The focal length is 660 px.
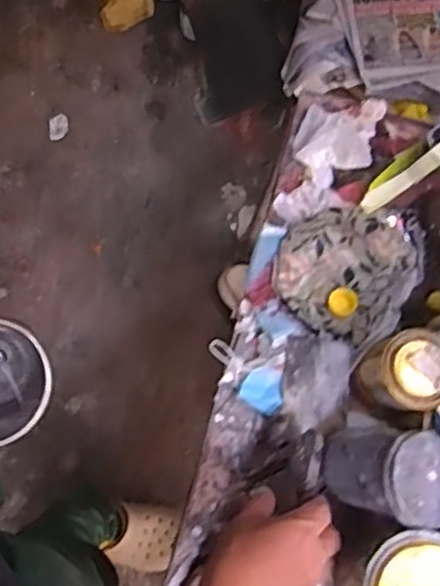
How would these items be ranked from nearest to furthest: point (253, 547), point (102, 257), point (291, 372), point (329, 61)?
point (253, 547) → point (291, 372) → point (329, 61) → point (102, 257)

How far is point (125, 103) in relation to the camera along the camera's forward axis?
162.2 cm

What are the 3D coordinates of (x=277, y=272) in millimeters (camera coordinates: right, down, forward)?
(67, -26, 778)

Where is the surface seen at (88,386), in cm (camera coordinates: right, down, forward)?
(-28.5, 19.8, 144.7)

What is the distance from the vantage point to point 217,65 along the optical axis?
5.351ft

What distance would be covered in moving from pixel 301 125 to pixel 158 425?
2.713ft

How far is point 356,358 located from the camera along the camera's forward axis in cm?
75.6

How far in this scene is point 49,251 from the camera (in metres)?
1.528

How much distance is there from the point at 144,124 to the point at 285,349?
1.028m

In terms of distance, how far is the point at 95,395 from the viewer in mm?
1446

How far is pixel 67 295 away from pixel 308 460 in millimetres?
946

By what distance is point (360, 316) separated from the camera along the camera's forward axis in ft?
2.532

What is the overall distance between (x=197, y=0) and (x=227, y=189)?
0.482m

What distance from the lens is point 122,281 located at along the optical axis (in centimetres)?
152.0

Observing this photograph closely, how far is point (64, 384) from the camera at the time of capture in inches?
56.89

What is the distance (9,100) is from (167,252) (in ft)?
1.890

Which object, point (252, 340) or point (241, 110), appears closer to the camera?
point (252, 340)

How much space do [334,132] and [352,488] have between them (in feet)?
1.336

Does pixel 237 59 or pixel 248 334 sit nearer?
pixel 248 334

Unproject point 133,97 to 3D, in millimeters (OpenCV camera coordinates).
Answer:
(-222, -501, 1625)

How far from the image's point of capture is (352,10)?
1.379 meters

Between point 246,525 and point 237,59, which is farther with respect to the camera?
point 237,59

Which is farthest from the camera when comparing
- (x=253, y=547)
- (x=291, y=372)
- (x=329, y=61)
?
(x=329, y=61)
